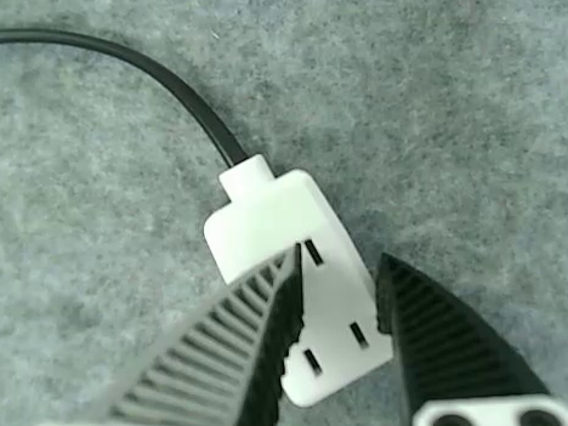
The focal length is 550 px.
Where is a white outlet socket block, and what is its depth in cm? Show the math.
Location: (277, 221)
Endpoints: (237, 166), (354, 380)
Apparent span = √((354 − 237)² + (380 − 166)²) = 244 px
True span ≈ 5.7 cm
Distance = focal length × true span / apparent span = 550 × 5.7 / 244 = 12.8 cm
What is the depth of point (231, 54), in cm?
13.7
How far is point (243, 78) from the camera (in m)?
0.14
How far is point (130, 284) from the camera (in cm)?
13.5
